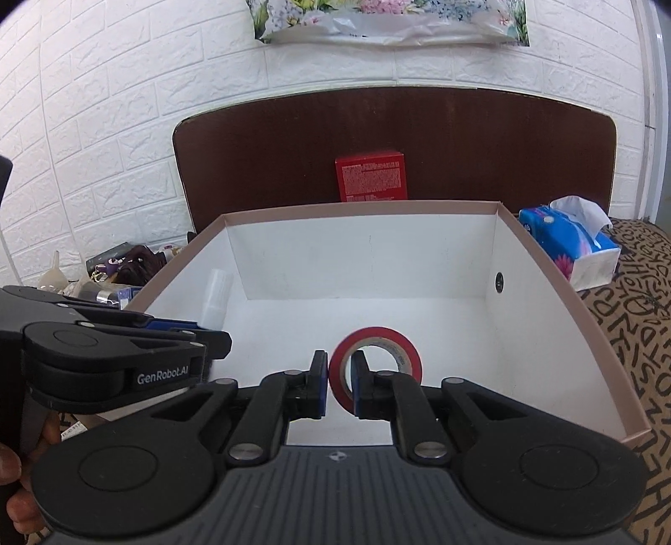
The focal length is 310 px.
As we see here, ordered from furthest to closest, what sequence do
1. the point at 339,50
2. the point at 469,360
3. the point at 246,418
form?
1. the point at 339,50
2. the point at 469,360
3. the point at 246,418

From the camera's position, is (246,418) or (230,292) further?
(230,292)

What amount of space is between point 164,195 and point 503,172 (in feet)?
1.733

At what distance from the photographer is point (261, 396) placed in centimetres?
7.9

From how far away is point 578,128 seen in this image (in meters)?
0.365

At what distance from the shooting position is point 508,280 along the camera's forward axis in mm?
233

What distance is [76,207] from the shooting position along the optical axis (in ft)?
1.340

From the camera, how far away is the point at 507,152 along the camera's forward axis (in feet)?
1.299

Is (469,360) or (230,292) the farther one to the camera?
(230,292)

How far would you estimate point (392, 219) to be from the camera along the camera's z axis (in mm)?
267

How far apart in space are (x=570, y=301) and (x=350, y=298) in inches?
8.50

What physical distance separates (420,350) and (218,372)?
174 mm

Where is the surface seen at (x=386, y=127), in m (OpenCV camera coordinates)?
(0.062, -0.216, 0.382)

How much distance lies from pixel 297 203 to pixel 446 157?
0.735 feet

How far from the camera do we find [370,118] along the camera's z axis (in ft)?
1.230

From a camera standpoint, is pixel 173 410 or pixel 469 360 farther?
pixel 469 360

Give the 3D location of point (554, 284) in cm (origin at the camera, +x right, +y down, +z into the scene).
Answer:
(12.7, -0.1, 15.5)

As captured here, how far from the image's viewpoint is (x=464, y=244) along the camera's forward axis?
0.269 meters

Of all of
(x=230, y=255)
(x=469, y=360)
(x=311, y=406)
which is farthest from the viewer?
(x=230, y=255)

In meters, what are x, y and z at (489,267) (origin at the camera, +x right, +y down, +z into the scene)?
(0.143, -0.019, 0.278)

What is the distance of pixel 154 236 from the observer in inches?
18.02

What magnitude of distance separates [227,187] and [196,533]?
1.461ft

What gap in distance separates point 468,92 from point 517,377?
37.6 cm
